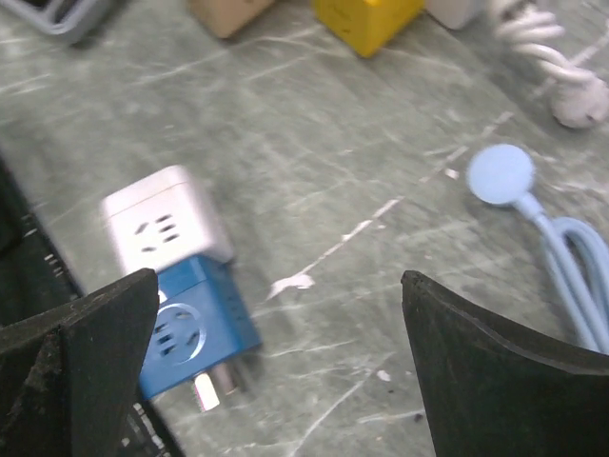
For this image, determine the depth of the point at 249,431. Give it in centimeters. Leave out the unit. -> 26.5
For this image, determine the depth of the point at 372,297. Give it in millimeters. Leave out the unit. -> 275
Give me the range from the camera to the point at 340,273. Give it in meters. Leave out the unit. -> 0.279
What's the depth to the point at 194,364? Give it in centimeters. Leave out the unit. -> 21.7
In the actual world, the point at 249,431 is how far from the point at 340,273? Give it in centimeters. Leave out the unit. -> 11.8
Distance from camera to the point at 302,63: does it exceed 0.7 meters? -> No.
